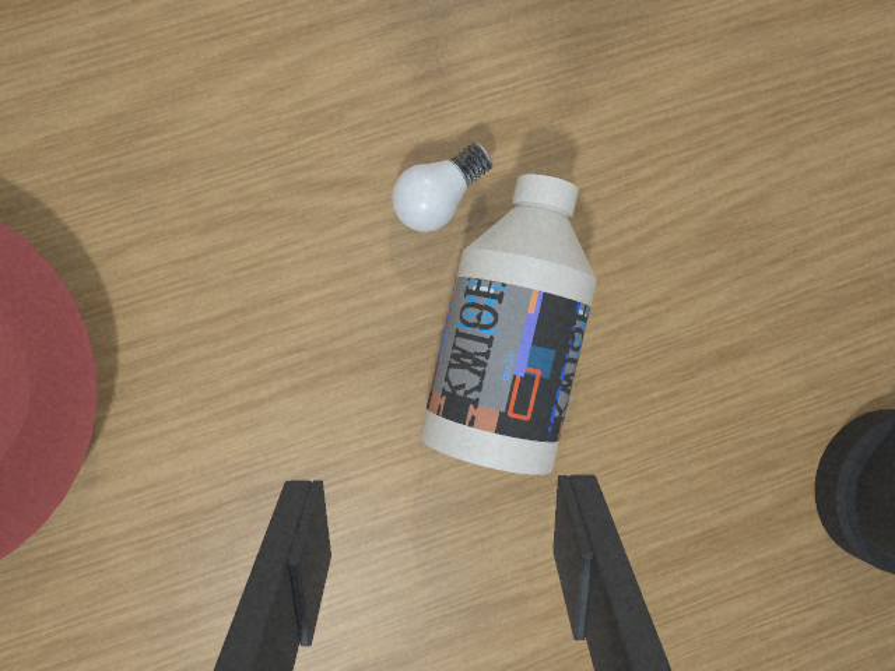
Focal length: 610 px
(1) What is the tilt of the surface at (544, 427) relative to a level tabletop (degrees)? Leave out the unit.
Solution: 33
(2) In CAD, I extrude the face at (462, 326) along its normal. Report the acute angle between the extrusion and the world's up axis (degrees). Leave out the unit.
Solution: 57
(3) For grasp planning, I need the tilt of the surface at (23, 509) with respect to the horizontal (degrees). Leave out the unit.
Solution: 32
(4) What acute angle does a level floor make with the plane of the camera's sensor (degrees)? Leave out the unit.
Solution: 6
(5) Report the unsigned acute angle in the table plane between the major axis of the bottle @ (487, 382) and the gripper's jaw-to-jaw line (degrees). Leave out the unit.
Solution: 76
